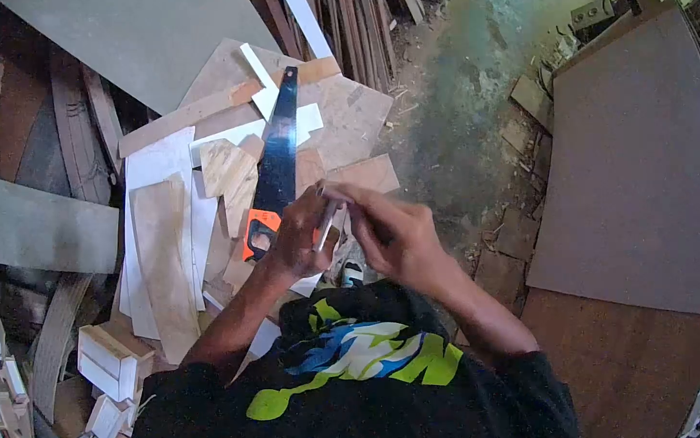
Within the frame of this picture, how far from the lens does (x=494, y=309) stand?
0.32 meters

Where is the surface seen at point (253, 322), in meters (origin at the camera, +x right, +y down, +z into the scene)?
(-0.118, 0.130, 0.340)

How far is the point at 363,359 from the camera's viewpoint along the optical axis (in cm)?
32.0

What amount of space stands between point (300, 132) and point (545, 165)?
147.4cm

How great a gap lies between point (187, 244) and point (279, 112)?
1.312 feet

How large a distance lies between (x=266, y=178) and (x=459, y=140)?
45.39 inches

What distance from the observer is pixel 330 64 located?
71.6cm

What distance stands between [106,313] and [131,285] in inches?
7.48

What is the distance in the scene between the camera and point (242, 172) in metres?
0.65

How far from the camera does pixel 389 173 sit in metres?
0.70

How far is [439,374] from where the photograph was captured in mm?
275

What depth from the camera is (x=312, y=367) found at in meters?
0.31

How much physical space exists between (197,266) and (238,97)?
43.8cm

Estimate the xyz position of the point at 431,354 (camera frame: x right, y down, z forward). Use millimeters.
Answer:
(96, 160, 315)

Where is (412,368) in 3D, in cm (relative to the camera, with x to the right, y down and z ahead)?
(7.0, 16.6, 29.4)

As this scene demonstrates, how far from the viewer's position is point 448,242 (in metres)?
1.46

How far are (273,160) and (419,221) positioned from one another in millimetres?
507

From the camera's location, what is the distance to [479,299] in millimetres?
309
